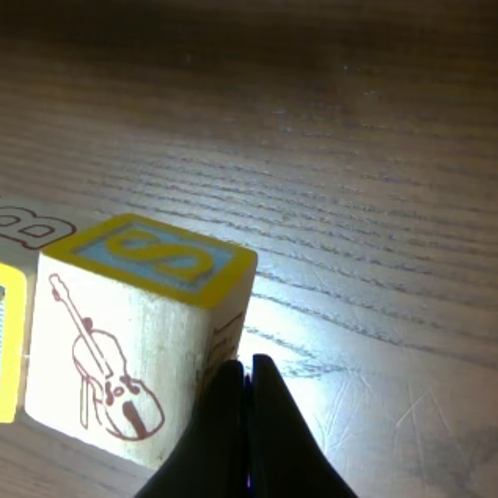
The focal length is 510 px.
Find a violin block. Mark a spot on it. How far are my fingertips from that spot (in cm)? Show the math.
Where the fingertips would meet: pixel (231, 400), depth ≈ 9.5 cm
Violin block: pixel (145, 283), depth ≈ 8.1 cm
Forward = object depth - fingertip depth = 8.1 - 9.5 = -1.4 cm
Right of the fingertips ≈ -1.4 cm
Down from the fingertips ≈ -2.4 cm
Distance = sqrt(forward^2 + right^2 + down^2) = sqrt((-1.4)^2 + (-1.4)^2 + (-2.4)^2) = 3.1 cm
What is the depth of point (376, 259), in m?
0.174
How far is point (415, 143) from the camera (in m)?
0.162
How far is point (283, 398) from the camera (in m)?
0.075
